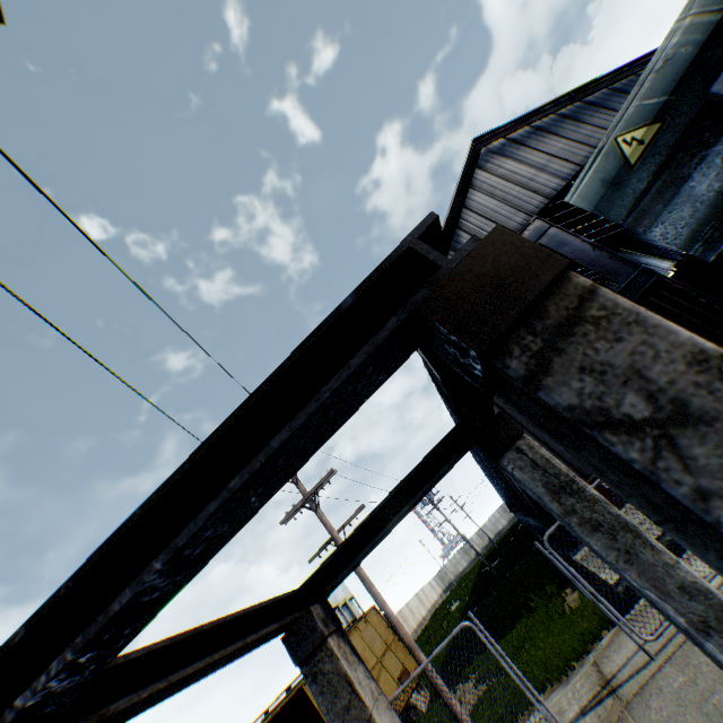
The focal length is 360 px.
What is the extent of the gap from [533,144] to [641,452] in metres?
25.2

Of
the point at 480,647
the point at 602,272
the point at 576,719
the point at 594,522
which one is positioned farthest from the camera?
the point at 602,272

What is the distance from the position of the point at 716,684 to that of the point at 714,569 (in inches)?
245

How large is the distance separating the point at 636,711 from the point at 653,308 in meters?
15.0

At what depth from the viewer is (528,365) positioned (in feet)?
2.79

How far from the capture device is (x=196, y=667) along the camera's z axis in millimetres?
1827

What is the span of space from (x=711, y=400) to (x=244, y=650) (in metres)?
2.74

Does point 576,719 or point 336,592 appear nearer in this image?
point 576,719

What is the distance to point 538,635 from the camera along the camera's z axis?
10.8 meters

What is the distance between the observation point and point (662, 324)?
31.0 inches

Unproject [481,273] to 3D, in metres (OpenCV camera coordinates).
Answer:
(0.32, -0.23, 0.97)

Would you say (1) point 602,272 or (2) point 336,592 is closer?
(1) point 602,272

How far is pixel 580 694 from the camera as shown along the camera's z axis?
6.72 metres

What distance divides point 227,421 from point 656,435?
105 cm

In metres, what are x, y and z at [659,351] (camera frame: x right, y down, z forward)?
(0.63, -0.02, 0.77)

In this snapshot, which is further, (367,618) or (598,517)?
(367,618)

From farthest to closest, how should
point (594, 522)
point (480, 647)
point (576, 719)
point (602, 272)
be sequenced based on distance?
1. point (602, 272)
2. point (480, 647)
3. point (576, 719)
4. point (594, 522)

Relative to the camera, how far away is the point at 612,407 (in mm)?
763

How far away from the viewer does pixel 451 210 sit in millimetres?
20609

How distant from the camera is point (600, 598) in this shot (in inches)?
248

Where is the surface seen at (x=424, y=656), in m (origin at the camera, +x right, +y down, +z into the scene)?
(1.53, 7.21, 8.83)

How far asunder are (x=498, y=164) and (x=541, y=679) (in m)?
22.8

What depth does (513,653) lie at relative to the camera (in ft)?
38.4
